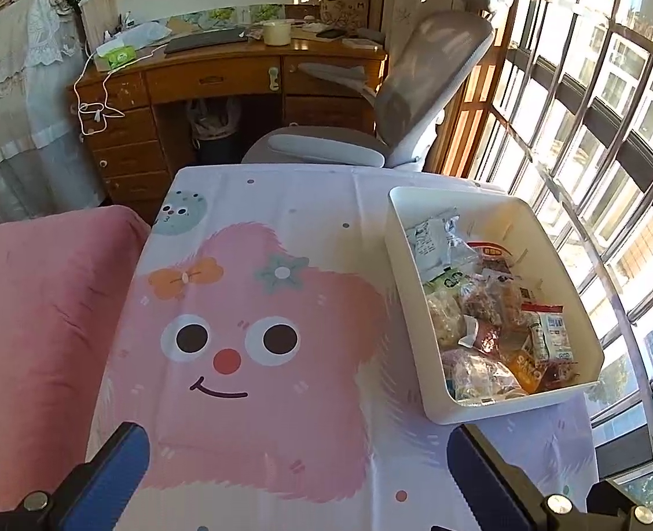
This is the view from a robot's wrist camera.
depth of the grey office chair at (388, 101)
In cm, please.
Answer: It's 99.2cm away.
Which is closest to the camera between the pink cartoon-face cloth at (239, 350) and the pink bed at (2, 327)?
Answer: Closer: the pink cartoon-face cloth
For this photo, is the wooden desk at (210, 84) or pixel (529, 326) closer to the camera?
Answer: Looks like pixel (529, 326).
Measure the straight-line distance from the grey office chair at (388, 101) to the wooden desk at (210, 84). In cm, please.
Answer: I'd say 61.9cm.
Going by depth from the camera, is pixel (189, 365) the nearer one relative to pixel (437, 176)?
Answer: yep
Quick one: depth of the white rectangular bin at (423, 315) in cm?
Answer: Estimated at 37.5cm.
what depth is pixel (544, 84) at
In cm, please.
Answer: Roughly 64.1cm.
